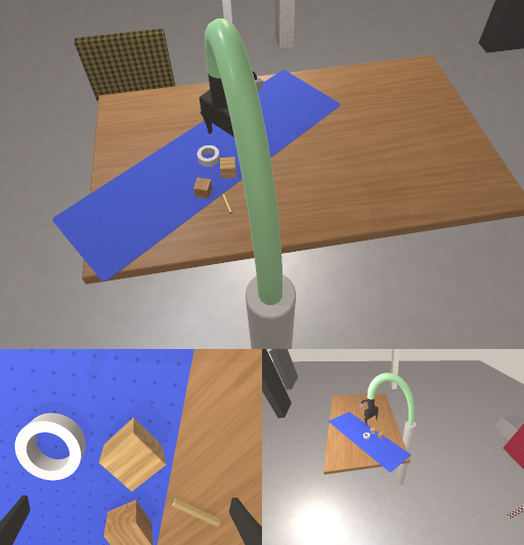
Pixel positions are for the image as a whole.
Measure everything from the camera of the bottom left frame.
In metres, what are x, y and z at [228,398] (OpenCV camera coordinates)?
(0.073, -0.036, 0.184)

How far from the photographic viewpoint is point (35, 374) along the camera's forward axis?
17.7cm

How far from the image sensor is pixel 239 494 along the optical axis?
0.219 meters

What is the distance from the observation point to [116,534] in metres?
0.201

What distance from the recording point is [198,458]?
0.674 ft

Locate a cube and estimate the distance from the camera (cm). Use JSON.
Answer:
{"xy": [129, 529], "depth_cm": 19.8}

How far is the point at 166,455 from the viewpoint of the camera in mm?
203

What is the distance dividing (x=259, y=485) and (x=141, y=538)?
0.367 ft

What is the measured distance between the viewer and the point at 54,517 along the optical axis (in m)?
0.233

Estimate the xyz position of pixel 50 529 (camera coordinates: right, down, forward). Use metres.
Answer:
(-0.078, 0.081, 0.239)

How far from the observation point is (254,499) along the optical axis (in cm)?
22.2

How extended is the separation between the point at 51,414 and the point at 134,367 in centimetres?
7.1

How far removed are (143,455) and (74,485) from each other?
8.2 cm

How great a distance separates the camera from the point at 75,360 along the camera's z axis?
17.2 cm

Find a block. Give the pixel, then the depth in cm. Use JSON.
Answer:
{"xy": [132, 455], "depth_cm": 16.6}
